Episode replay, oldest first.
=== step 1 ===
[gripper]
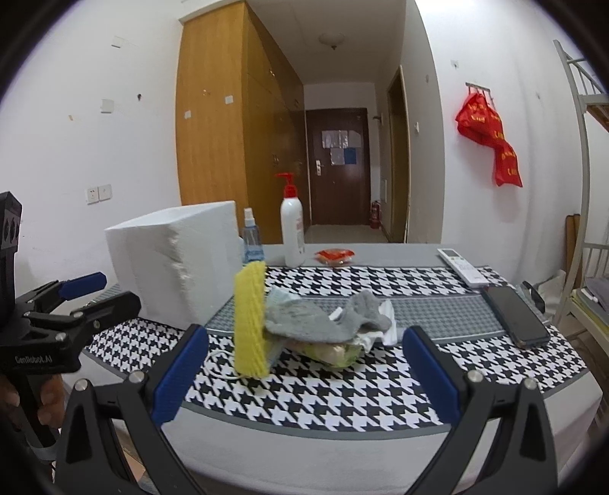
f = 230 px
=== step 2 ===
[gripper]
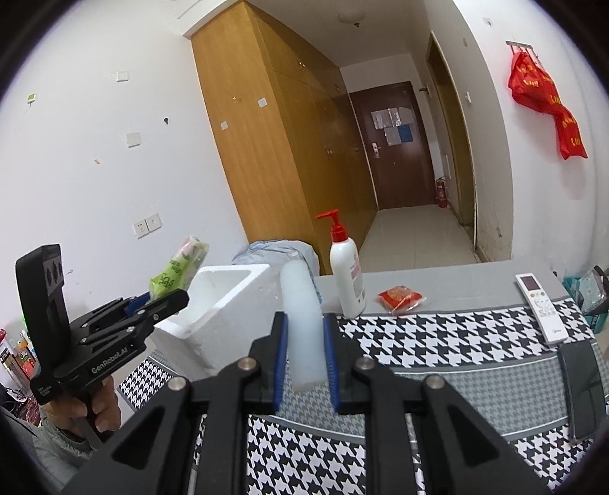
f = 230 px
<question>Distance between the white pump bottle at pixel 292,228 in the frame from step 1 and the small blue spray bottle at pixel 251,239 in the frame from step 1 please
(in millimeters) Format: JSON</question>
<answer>{"answer_mm": 117}</answer>
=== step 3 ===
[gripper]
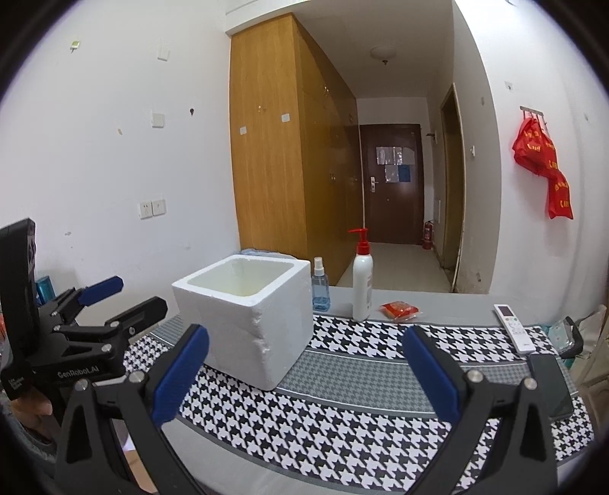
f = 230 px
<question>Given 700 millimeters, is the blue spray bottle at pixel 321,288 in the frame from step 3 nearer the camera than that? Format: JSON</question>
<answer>{"answer": true}</answer>
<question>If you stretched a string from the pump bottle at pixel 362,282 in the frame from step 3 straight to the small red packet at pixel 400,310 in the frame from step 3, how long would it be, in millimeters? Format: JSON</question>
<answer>{"answer_mm": 114}</answer>
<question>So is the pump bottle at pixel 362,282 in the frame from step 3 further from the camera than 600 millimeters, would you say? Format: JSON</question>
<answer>{"answer": false}</answer>
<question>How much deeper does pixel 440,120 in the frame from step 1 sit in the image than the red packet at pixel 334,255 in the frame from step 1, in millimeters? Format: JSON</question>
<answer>{"answer_mm": 551}</answer>
